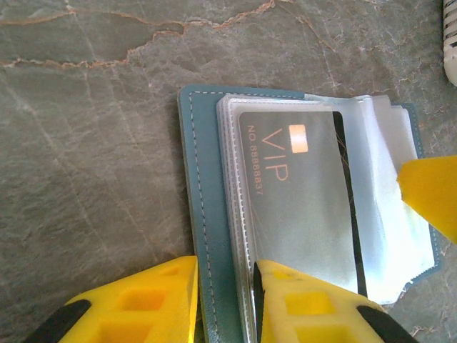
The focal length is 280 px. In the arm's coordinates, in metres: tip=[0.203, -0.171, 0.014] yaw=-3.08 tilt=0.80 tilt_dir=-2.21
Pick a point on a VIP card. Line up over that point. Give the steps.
VIP card: at (300, 207)
Spot straight below the gripper: (228, 276)
Gap right in the image ≈ 0.029 m
Gap up in the image ≈ 0.022 m
Image right, in the arm's axes = (cos(yaw), sin(yaw)) = (cos(-3.08), sin(-3.08)) = (-0.998, -0.062)
Image up, in the arm's axes = (-sin(yaw), cos(yaw)) = (0.062, -0.998)
Move = gap right × image right + gap up × image up = 0.029 × (-0.998, -0.062) + 0.022 × (0.062, -0.998) = (-0.028, -0.024) m
New position = tip + move = (0.203, -0.171) + (-0.028, -0.024) = (0.175, -0.195) m
Distance to move = √((-0.028)² + (-0.024)²) = 0.037 m
Lined up before moving (within 0.02 m)? 0.037 ≥ 0.02, so no
